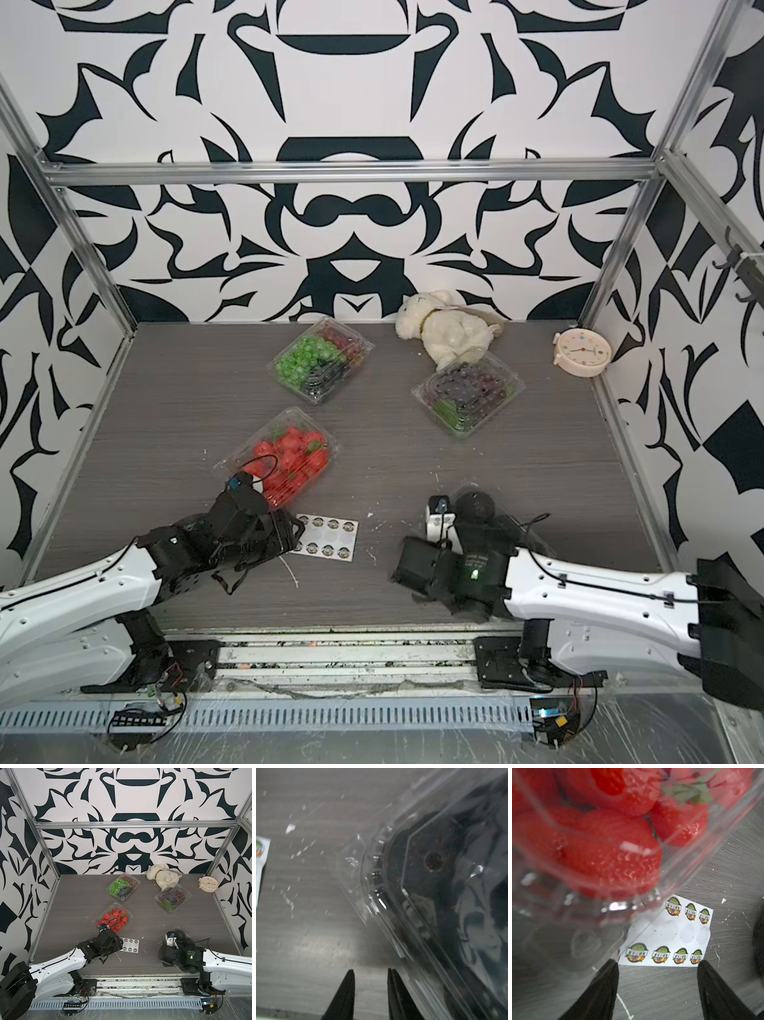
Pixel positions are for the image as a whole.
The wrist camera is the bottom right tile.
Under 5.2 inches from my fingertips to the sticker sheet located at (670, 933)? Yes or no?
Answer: yes
